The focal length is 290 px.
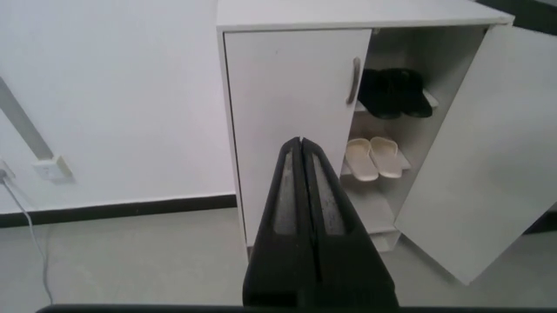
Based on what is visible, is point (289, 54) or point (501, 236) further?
point (501, 236)

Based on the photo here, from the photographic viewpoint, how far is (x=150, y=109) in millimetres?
821

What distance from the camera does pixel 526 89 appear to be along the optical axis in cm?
50.9

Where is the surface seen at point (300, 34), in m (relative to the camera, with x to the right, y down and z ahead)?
(0.038, -0.205, 0.456)

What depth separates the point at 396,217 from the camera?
3.095 feet

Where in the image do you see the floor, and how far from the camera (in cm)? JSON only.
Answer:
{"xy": [130, 260], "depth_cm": 98.1}

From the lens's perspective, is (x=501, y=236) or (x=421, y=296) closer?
(x=501, y=236)

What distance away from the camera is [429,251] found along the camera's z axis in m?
0.834

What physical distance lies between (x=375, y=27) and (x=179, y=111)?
58.9 centimetres

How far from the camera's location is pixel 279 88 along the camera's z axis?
51.4cm

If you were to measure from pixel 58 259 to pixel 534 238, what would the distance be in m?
1.741

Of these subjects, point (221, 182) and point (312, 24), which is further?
point (221, 182)

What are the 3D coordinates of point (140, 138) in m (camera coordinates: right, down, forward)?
(-0.423, -0.071, 0.882)

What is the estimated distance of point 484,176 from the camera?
628mm

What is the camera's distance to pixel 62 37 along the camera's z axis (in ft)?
2.192

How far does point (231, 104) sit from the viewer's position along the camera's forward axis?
51.5cm

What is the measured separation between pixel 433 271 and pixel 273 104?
0.858 metres

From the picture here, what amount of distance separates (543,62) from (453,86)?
16.8 centimetres
